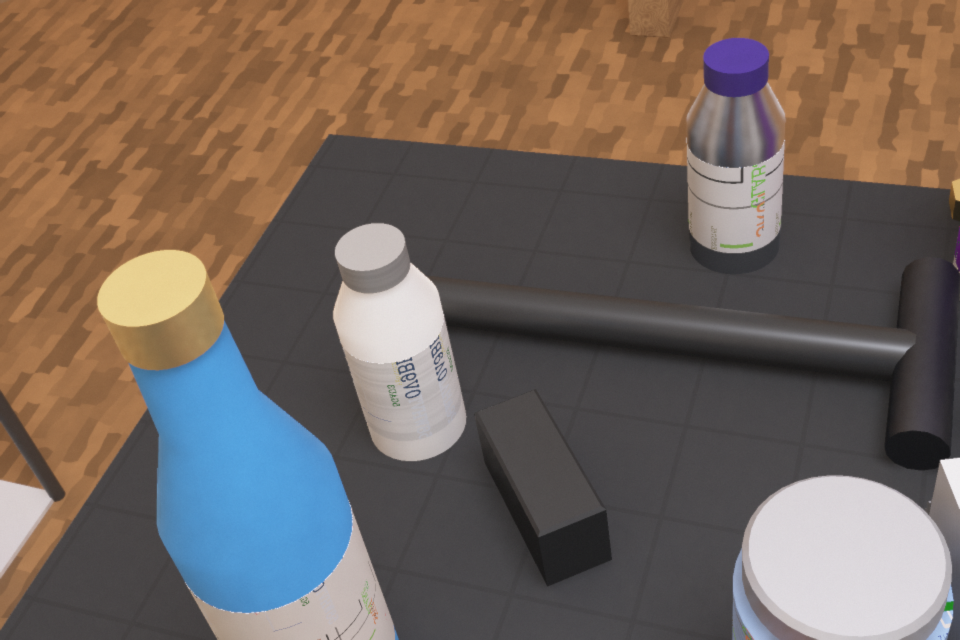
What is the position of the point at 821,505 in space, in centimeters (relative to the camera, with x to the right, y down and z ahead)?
(10.7, 5.8, 37.4)

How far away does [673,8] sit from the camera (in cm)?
227.3

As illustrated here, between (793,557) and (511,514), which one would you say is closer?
(793,557)

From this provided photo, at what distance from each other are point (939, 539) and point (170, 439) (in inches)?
9.07

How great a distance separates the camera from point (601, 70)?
223.1 cm

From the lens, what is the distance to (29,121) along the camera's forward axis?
94.06 inches

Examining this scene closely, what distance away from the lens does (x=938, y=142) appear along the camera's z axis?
1.948 m

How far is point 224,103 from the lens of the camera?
233.4cm

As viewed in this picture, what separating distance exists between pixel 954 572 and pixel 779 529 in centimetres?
6.2

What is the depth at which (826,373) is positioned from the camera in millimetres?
570

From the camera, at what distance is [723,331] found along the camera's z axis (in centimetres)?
56.7

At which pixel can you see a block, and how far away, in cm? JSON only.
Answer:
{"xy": [544, 487], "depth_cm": 49.7}

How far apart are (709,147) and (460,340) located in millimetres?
159

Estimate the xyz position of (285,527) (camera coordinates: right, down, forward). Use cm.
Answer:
(-6.0, 6.4, 36.7)

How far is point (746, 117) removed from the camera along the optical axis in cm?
56.3

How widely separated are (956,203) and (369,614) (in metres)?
0.388

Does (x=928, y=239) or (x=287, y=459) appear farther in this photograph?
(x=928, y=239)

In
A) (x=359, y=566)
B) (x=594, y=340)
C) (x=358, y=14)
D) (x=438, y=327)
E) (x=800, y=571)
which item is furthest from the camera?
(x=358, y=14)
